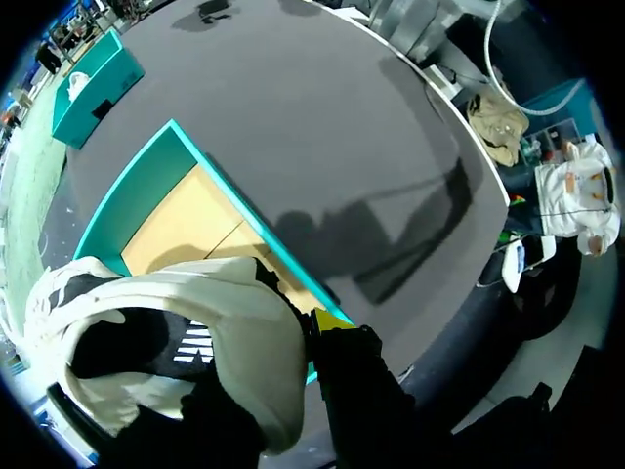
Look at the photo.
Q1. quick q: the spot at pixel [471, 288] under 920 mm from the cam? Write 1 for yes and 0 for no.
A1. 1

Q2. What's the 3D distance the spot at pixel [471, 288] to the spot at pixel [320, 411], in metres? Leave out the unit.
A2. 0.492

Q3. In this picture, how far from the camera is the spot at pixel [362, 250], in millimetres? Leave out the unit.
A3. 368

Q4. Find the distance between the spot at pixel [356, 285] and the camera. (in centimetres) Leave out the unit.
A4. 36.5

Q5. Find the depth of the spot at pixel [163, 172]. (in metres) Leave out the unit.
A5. 0.266

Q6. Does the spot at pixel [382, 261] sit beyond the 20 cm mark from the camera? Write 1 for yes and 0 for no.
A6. 1

